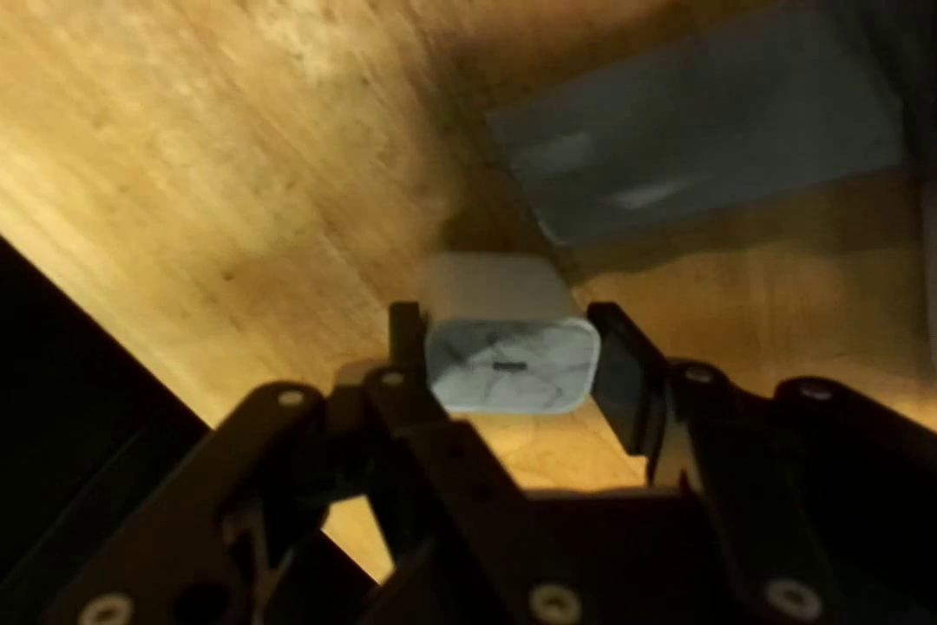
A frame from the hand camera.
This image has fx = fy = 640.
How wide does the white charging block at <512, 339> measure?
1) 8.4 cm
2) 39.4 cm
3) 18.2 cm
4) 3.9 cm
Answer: 4
